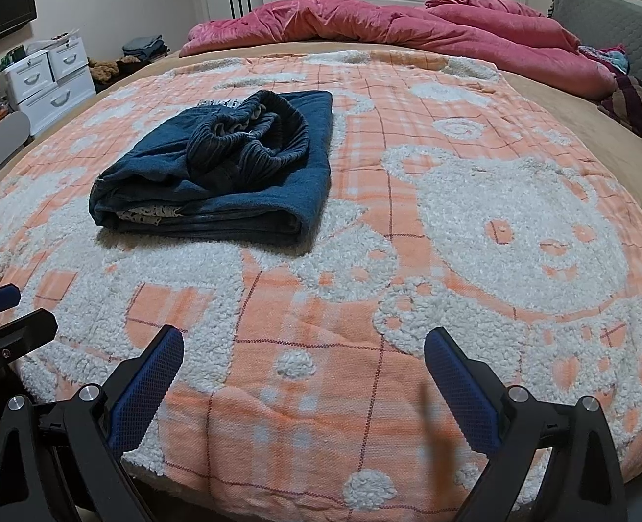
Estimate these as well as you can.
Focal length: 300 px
Operator: Which is farther out, the spot at 272,140 or the spot at 160,195?
Robot: the spot at 272,140
Operator: Find the distance between the spot at 56,187 and the camera.
Robot: 11 inches
Operator: Distance of the spot at 160,195 relative to the spot at 404,26?
Robot: 38 inches
